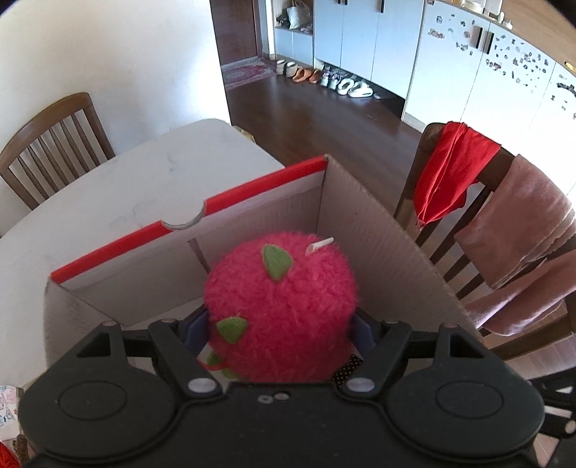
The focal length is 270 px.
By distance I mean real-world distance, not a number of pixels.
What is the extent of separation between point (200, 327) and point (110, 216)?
0.245 metres

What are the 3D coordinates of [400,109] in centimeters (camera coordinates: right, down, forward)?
(82.6, -93.8, 158.5)

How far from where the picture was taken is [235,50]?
2.101 metres

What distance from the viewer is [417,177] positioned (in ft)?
1.292

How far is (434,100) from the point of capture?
1242mm

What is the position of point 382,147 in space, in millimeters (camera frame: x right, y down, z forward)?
(588, -568, 1444)

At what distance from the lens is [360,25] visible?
4.213ft

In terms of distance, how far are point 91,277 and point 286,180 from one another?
0.133m

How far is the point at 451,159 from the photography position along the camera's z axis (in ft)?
1.087

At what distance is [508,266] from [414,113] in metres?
1.503

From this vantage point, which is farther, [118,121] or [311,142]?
[311,142]

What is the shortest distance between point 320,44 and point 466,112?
1.271 metres

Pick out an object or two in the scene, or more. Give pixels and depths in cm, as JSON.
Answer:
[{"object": "fuzzy pink plush fruit", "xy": [281, 310], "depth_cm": 10.7}]

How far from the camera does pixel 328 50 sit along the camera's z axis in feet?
5.493

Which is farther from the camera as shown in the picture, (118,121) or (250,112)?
(250,112)

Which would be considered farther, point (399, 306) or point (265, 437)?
point (399, 306)

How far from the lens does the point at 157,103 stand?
0.846m

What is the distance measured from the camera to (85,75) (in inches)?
22.51
